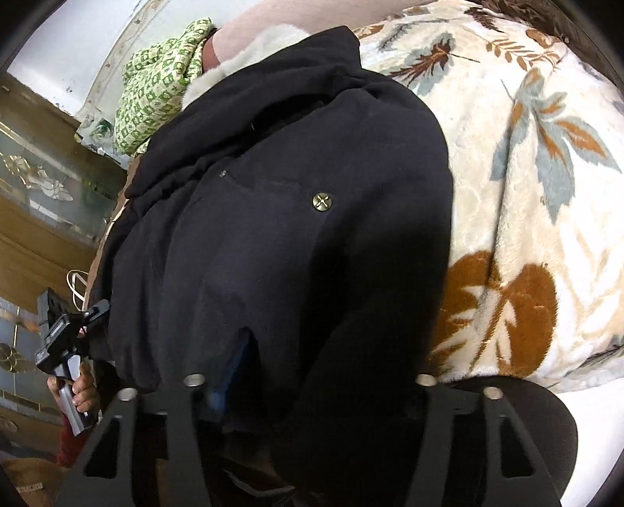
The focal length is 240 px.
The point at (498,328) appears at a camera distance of 90 mm.
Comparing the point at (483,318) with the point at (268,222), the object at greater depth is the point at (268,222).
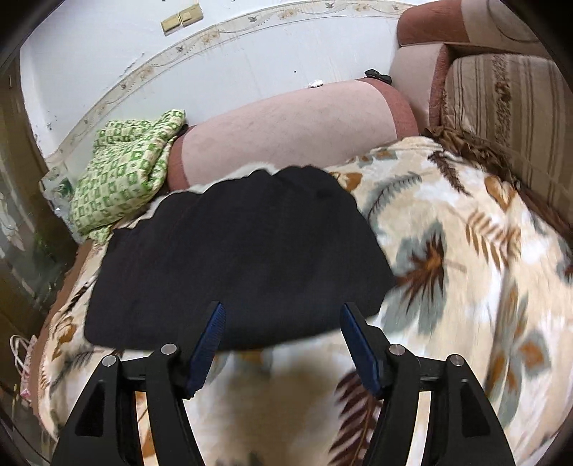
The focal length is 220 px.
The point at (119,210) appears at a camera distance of 561 mm.
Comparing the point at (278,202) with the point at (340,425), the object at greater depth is the point at (278,202).
